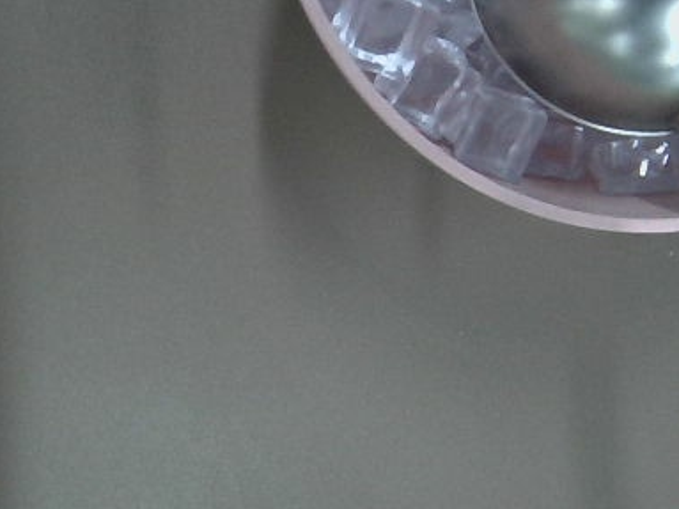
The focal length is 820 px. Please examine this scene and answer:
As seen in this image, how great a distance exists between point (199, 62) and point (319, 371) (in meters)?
0.119

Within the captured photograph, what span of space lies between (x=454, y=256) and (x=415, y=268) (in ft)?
0.050

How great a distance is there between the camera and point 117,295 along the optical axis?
28.7 centimetres

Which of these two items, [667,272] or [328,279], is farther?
[667,272]

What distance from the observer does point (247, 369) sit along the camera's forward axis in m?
0.298

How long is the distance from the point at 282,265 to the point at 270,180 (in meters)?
0.031

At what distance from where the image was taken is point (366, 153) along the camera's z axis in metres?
0.297

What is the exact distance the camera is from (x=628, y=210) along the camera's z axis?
0.222m

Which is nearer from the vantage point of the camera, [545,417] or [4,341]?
[4,341]

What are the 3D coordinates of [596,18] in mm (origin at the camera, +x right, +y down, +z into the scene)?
(63, -58, 207)

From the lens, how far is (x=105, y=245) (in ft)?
0.933

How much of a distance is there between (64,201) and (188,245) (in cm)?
4.6

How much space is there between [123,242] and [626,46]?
0.567ft

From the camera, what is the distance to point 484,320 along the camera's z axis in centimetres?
31.2

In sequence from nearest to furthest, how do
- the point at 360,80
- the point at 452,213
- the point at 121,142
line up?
the point at 360,80 < the point at 121,142 < the point at 452,213

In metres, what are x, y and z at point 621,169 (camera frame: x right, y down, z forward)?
(0.079, -0.024, 0.239)

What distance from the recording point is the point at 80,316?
28.5 cm

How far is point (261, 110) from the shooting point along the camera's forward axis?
0.948 ft

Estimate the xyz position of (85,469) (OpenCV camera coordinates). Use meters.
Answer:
(-0.092, 0.078, 0.291)

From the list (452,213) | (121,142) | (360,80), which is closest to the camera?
(360,80)

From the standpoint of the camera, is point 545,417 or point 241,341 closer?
point 241,341

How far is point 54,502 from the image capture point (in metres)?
0.291

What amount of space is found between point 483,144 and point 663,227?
5.1 cm
